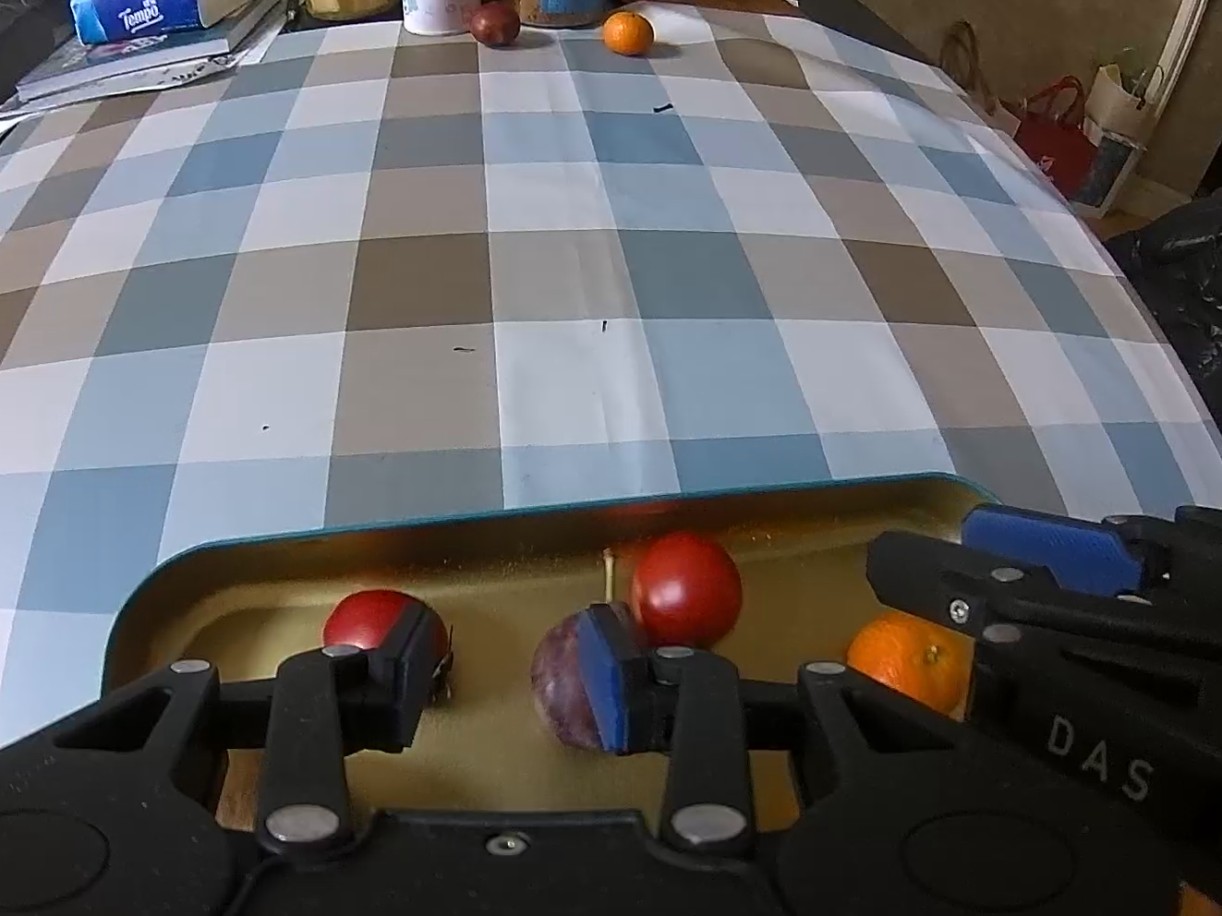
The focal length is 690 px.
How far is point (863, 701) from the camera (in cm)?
8.4
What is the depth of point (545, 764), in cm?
19.2
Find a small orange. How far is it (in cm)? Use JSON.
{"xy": [628, 32], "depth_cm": 43.8}
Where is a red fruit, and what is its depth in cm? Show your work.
Pixel: (687, 586)
Edge pixels: (629, 590), (743, 590)
Size in pixels = 743 − 629 = 114 px
Actual size ≈ 3.5 cm
Distance from the camera = focal length × actual size ÷ size in pixels = 690 × 3.5 ÷ 114 = 21.2 cm
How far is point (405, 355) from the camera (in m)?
0.283
